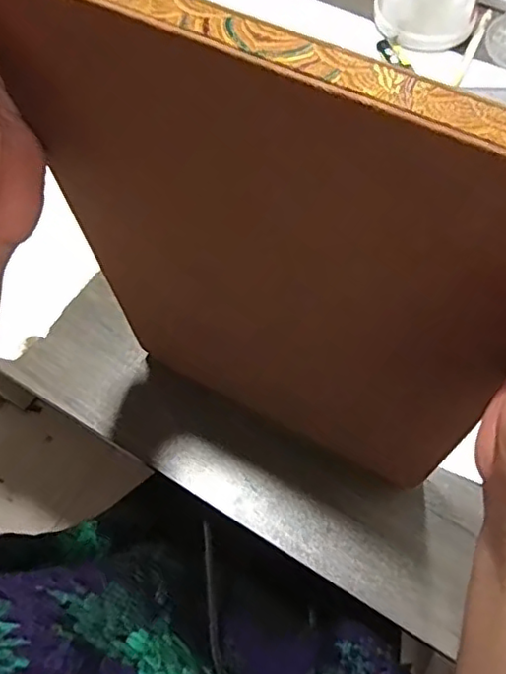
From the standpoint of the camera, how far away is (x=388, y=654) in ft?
1.400

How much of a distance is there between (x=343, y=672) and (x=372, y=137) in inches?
14.55

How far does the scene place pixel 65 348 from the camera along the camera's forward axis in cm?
51.0

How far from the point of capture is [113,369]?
1.611ft

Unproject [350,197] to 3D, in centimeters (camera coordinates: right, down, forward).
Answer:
(7.1, -10.1, 41.5)

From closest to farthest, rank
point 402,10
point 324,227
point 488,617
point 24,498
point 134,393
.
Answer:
point 488,617 < point 324,227 < point 134,393 < point 402,10 < point 24,498

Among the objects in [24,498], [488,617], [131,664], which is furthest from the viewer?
[24,498]

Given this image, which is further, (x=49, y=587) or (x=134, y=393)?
(x=134, y=393)

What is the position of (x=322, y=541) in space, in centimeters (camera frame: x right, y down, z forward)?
(5.0, 14.5, 42.8)

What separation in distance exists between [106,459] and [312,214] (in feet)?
3.047

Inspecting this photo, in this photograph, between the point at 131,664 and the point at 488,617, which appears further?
the point at 131,664

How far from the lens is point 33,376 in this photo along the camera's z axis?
496mm

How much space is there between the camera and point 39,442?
1215 millimetres

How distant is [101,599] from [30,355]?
22.8 centimetres

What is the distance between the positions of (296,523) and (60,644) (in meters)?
0.191

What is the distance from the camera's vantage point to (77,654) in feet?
0.950

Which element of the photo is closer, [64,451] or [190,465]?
[190,465]

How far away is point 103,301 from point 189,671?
298 mm

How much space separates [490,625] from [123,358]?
1.132 ft

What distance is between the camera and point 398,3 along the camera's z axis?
60.9cm

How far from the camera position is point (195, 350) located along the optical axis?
1.509 ft

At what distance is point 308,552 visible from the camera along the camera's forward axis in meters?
0.427

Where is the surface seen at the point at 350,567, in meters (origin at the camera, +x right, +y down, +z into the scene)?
(0.069, 0.159, 0.417)
